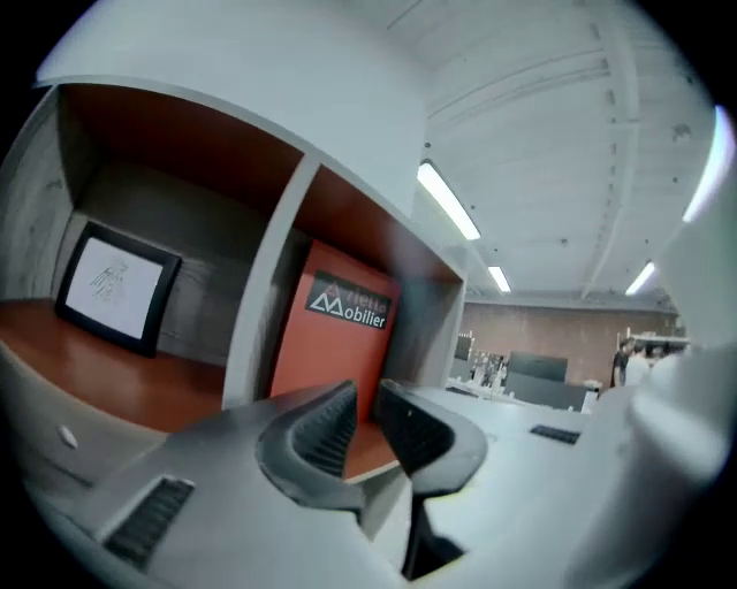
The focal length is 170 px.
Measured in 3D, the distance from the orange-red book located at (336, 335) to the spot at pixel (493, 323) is 528.8 cm.
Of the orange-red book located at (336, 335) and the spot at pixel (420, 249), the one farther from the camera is the orange-red book located at (336, 335).
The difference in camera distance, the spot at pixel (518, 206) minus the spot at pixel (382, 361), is 132.1 cm.
